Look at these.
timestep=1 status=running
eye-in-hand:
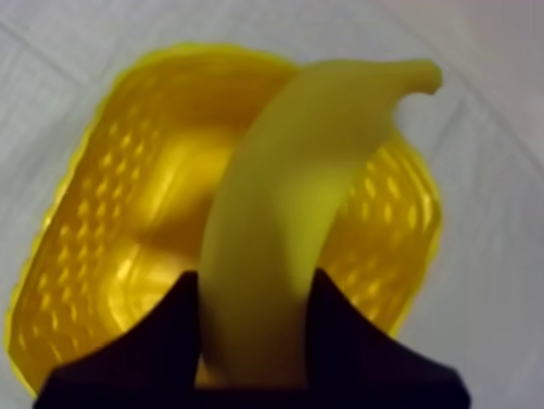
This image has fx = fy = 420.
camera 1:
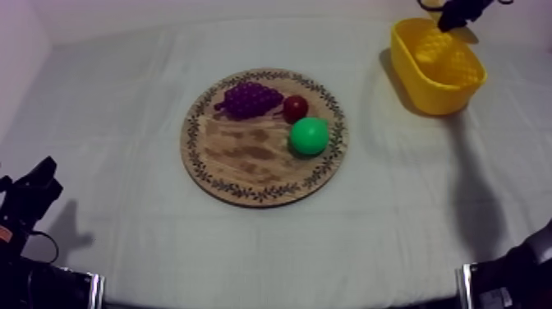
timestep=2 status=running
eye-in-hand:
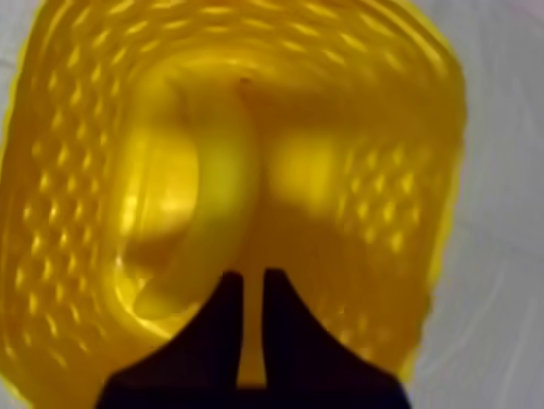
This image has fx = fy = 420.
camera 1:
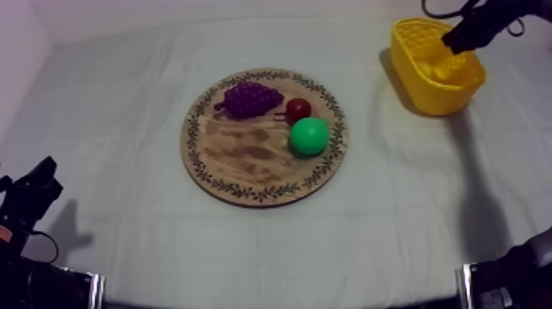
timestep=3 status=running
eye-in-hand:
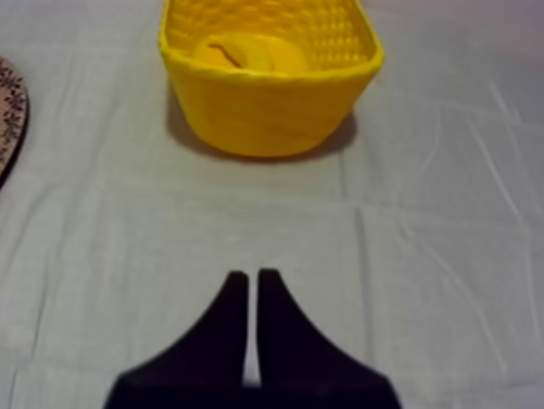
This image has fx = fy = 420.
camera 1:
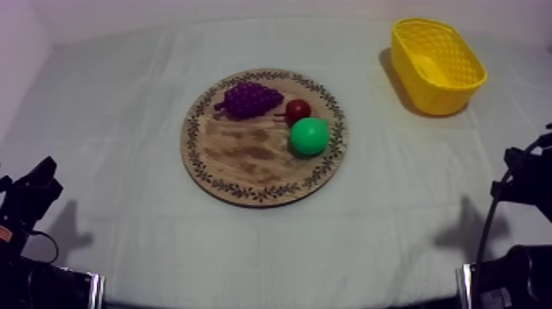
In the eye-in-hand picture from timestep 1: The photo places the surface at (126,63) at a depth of 27.1 cm.
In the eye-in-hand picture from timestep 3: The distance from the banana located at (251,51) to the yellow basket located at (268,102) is 17.8 cm.
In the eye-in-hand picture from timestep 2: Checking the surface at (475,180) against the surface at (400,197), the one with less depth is the surface at (400,197).
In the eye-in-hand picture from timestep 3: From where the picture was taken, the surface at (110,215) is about 31.2 cm away.
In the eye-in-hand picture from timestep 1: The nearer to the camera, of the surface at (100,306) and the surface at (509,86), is the surface at (100,306).
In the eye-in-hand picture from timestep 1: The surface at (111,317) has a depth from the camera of 26.8 cm.
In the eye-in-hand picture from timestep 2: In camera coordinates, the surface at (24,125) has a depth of 14.6 cm.
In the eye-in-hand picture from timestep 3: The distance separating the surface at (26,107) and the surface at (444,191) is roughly 41.5 cm.
